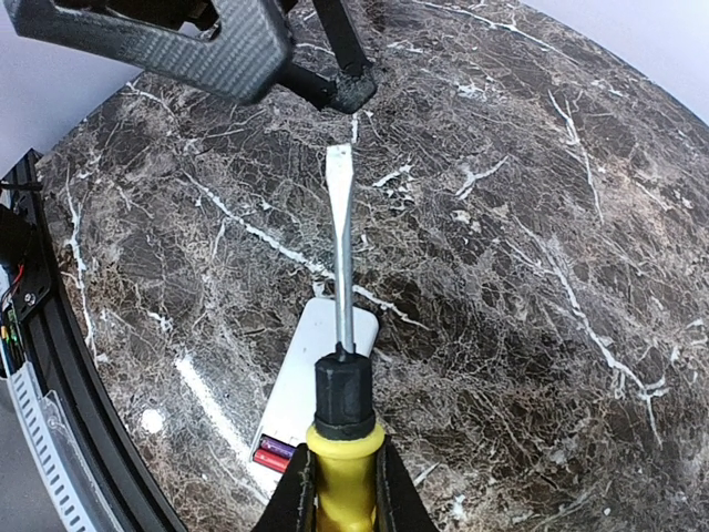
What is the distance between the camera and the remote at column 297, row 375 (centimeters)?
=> Its depth is about 24.9 centimeters.
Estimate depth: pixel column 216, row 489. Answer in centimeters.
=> Roughly 23.8 centimeters from the viewpoint.
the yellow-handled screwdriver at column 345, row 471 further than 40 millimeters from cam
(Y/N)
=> Y
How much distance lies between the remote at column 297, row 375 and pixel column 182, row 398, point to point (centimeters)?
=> Best guess: 10.3 centimeters.
